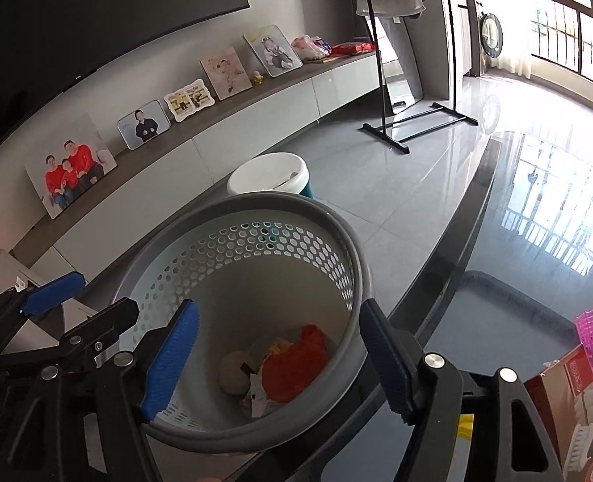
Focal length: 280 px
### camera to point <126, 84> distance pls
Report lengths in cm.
74.0

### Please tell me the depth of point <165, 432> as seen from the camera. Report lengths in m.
0.138

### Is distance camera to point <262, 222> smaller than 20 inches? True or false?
True.

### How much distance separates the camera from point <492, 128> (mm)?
1169

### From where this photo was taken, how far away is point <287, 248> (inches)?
13.3

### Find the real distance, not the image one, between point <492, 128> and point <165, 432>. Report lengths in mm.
1762

